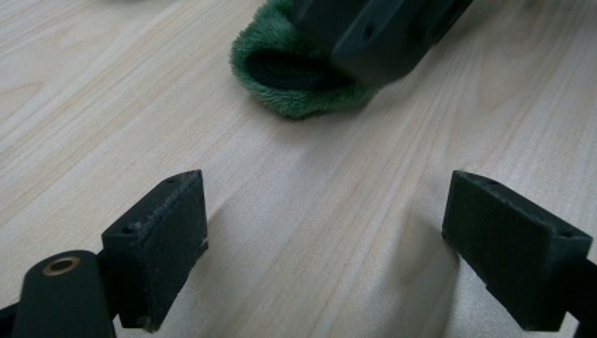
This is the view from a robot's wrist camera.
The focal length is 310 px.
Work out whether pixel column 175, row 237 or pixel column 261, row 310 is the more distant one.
pixel column 261, row 310
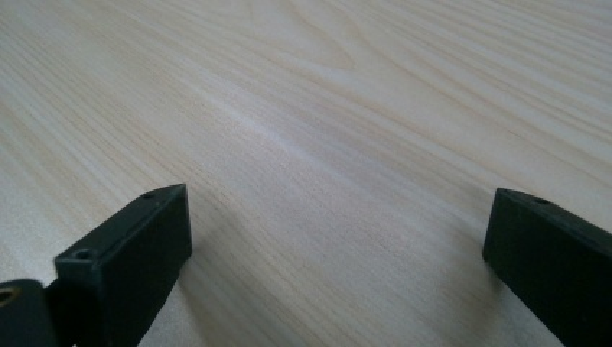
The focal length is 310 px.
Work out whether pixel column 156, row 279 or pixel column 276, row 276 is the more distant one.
pixel column 276, row 276
